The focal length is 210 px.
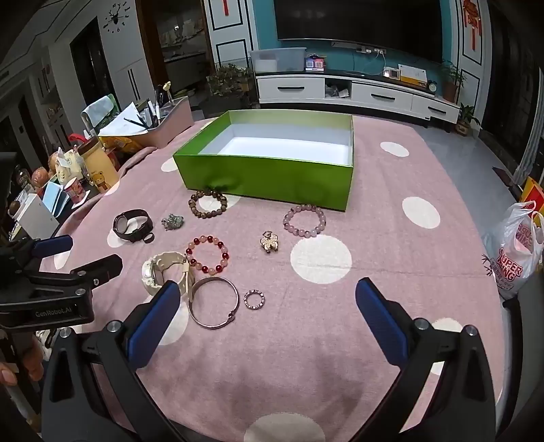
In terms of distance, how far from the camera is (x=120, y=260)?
0.473ft

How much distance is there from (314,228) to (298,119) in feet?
0.848

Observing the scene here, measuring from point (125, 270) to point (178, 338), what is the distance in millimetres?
141

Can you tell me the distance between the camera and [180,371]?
15.8 centimetres

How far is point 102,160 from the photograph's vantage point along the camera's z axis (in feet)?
1.212

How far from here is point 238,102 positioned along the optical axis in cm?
161.5

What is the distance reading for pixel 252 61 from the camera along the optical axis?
1444 millimetres

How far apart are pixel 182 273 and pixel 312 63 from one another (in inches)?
76.62

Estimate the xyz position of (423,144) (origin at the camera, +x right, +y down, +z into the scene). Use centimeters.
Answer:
(40.4, -20.0, 41.0)

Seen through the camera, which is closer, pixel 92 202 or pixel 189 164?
pixel 189 164

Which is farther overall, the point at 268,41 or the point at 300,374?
the point at 268,41

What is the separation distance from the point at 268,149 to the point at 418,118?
77.64 inches

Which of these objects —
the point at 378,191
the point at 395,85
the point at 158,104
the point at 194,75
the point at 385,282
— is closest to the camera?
the point at 385,282

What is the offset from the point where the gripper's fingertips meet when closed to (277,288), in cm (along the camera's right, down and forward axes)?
(0.8, 3.7, 9.0)

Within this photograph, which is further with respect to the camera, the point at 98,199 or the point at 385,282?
the point at 98,199

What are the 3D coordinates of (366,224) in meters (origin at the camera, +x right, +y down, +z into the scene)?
(0.131, 0.005, 0.263)

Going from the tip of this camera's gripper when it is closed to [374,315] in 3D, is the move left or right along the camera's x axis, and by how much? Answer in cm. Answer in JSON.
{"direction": "right", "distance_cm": 4.9}

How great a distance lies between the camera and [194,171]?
318 mm

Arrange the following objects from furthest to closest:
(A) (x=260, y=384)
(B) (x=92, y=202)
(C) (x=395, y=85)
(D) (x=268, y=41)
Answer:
(D) (x=268, y=41)
(C) (x=395, y=85)
(B) (x=92, y=202)
(A) (x=260, y=384)

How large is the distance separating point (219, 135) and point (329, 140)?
238 mm

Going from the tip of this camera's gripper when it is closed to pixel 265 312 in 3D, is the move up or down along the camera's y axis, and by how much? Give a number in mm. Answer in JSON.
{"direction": "down", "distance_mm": 58}

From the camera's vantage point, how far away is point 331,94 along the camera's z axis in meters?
1.578

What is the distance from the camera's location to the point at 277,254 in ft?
0.818

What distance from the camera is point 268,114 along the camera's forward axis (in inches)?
16.08

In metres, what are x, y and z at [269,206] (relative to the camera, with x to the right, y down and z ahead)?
(0.000, -0.021, 0.306)

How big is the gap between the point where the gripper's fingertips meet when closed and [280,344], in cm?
9.6

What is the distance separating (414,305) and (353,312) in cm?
7.7
